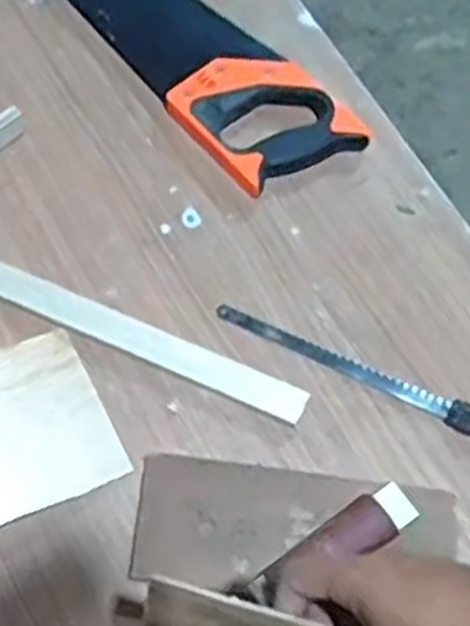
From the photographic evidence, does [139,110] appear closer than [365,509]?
No

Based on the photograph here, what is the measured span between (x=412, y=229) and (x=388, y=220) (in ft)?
0.07

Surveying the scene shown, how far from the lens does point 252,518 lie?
65.0 cm

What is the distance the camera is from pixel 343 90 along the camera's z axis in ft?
2.62

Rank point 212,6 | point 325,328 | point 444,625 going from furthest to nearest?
point 212,6, point 325,328, point 444,625

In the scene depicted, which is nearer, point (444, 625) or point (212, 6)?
point (444, 625)

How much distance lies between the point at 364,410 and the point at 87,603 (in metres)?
0.26

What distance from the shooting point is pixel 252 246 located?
76.0cm

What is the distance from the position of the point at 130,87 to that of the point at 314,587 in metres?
0.51

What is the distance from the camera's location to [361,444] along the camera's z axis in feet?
2.29

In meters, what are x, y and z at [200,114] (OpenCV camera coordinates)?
(-0.030, -0.170, 0.786)

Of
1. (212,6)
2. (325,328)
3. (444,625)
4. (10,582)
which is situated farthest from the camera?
(212,6)

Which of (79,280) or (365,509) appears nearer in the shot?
(365,509)

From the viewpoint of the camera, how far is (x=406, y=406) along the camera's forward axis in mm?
706

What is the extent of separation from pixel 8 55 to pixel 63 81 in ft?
0.20

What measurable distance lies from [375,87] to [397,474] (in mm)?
1161

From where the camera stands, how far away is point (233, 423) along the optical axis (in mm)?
695

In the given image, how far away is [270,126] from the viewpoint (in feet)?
2.60

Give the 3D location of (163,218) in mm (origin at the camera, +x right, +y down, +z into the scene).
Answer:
(-61, -80, 766)

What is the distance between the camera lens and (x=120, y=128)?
800 mm

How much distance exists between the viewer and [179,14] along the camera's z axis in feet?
2.80

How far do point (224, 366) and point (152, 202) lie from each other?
163 millimetres

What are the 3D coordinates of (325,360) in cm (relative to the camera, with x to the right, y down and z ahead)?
(7.2, 3.8, 72.1)
